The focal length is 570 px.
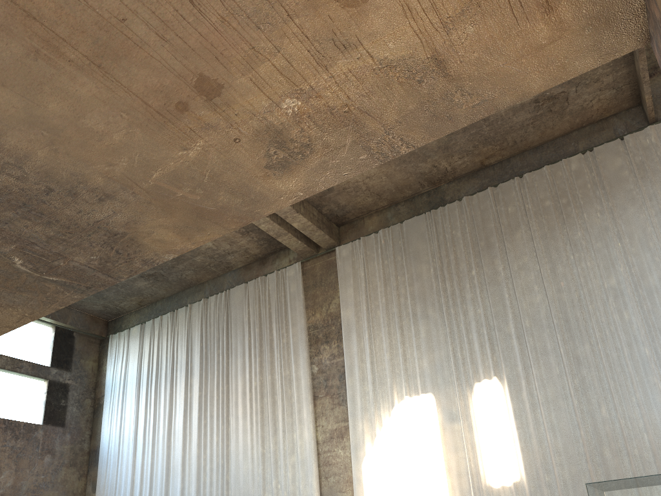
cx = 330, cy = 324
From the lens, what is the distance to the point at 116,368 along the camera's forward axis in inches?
703

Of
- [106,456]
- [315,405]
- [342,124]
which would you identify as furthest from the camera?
[106,456]

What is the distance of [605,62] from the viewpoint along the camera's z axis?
3334mm

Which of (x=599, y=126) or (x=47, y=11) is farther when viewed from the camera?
(x=599, y=126)

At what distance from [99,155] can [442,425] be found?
9.16 metres

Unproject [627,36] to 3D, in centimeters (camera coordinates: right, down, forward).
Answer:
(166, -161, 317)

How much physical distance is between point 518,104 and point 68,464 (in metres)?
15.4

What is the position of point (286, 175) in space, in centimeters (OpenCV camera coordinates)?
(-32, -107, 408)

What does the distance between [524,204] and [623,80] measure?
2840mm

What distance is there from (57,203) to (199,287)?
1306 cm

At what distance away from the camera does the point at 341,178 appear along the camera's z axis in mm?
4164

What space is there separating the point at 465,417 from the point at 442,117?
8.49 metres

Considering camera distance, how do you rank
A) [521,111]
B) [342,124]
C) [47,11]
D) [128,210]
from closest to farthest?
1. [47,11]
2. [342,124]
3. [128,210]
4. [521,111]

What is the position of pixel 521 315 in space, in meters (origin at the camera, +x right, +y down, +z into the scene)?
(3.79, -0.18, 11.23)

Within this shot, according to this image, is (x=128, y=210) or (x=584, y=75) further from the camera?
(x=584, y=75)

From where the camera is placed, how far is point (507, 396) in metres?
11.0

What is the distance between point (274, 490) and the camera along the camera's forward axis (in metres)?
13.1

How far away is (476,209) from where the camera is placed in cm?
1255

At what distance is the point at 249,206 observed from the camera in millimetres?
4409

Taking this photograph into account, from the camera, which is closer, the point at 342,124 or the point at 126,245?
the point at 342,124

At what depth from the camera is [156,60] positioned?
3.10 metres

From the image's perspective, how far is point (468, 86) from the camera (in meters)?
3.43

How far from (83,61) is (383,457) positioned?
10187mm
